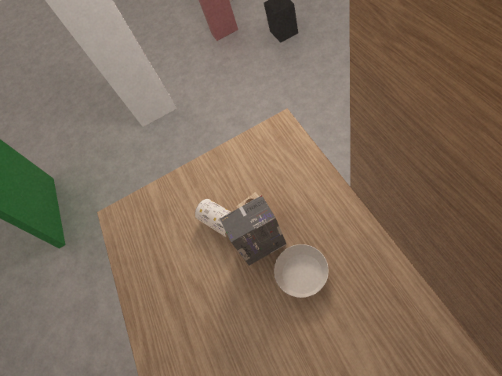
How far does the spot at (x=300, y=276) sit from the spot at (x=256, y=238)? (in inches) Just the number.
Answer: 6.2
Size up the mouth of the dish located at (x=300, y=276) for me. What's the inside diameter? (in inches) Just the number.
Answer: 5.1
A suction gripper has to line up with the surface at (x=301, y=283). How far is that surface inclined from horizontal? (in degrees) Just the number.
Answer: 0
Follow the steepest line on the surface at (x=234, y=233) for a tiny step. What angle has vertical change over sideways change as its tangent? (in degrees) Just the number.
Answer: 1
